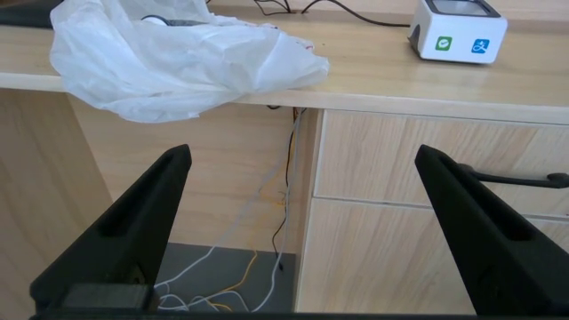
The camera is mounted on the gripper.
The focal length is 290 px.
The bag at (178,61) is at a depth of 9.1 inches.
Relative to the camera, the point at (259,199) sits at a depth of 40.4 inches.
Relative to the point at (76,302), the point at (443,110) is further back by 9.5 inches.
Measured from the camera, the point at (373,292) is 20.5 inches away.
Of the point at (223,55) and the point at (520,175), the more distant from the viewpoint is the point at (520,175).
